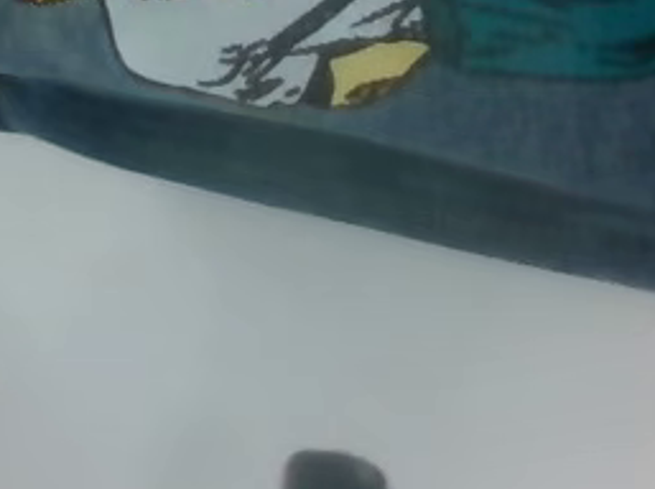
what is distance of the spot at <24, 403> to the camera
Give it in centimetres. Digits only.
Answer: 32.9
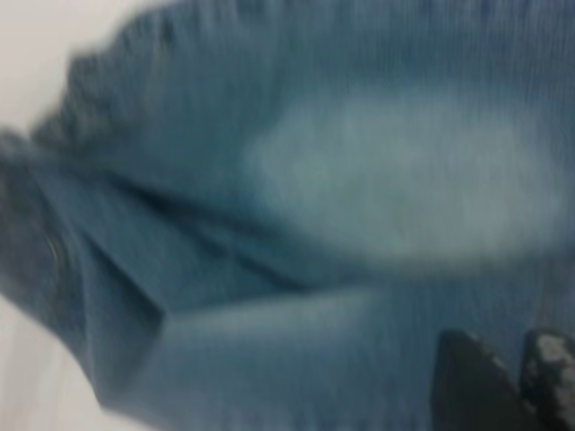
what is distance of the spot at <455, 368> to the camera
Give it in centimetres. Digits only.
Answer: 10.7
